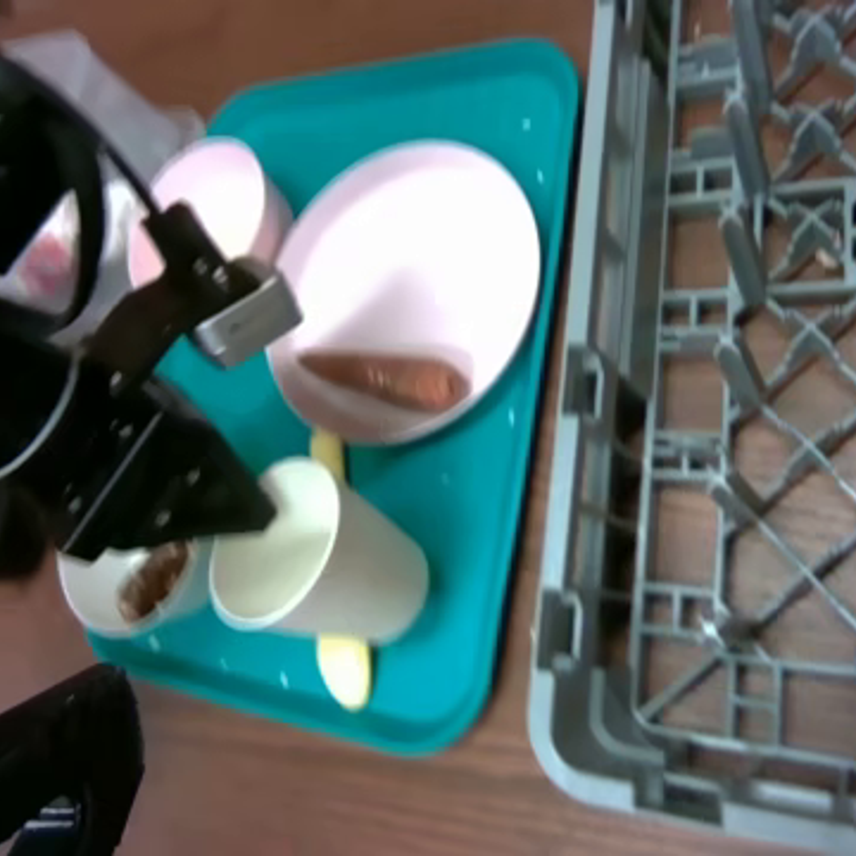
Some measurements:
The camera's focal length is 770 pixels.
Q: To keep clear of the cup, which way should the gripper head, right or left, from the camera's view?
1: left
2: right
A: 2
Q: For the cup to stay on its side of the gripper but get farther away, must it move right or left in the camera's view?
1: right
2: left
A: 2
